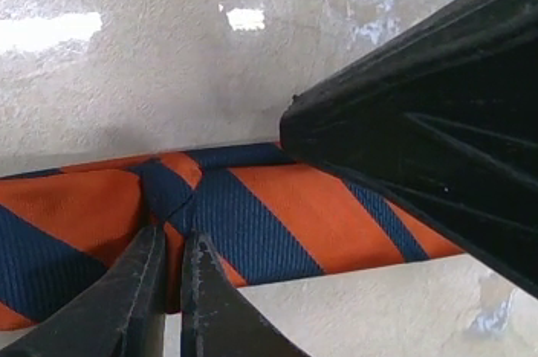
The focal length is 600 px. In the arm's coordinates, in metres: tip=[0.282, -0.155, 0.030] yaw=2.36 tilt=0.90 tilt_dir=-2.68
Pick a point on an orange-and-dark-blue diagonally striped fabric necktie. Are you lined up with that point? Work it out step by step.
Orange-and-dark-blue diagonally striped fabric necktie: pixel (281, 218)
Going straight down, the gripper lands at: (150, 233)
Error right in the image ≈ 0.034 m
Error up in the image ≈ 0.004 m
Image right, in the arm's axes = (cos(yaw), sin(yaw)) = (cos(2.36), sin(2.36)) = (-0.710, 0.704)
Image up, in the arm's axes = (-sin(yaw), cos(yaw)) = (-0.704, -0.710)
Move = error right × image right + error up × image up = 0.034 × (-0.710, 0.704) + 0.004 × (-0.704, -0.710) = (-0.027, 0.021) m
New position = tip + move = (0.282, -0.155) + (-0.027, 0.021) = (0.255, -0.134) m
Length of the move = √((-0.027)² + 0.021²) = 0.034 m
Lined up (within 0.02 m)? 0.034 ≥ 0.02, so no
